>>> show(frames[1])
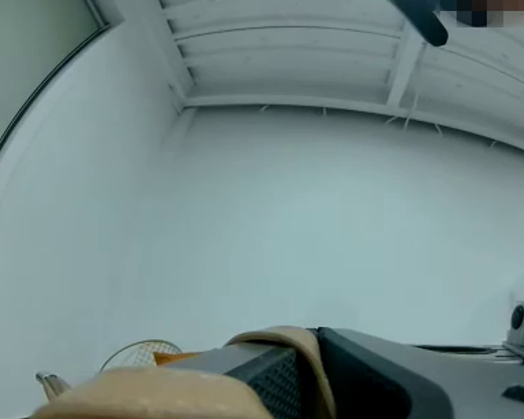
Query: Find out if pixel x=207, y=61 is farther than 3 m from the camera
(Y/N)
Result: N
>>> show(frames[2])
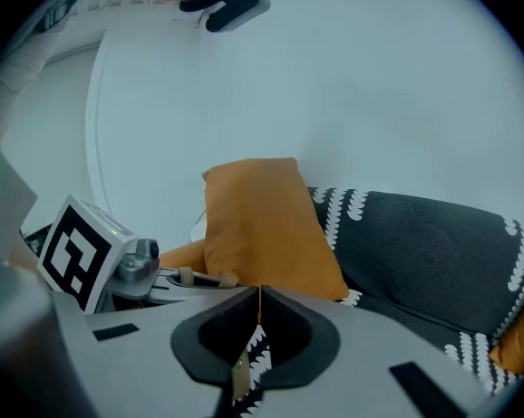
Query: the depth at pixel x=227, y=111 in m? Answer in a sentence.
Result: The camera is 0.88 m from pixel x=227, y=111.
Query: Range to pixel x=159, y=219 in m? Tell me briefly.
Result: 1.07 m, roughly.
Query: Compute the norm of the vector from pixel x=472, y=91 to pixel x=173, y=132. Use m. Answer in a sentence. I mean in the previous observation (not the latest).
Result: I get 2.87 m.
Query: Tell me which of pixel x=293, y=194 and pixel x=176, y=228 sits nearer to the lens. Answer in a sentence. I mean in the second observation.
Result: I'd say pixel x=293, y=194.
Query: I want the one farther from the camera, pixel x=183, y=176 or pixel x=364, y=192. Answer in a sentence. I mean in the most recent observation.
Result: I think pixel x=183, y=176.
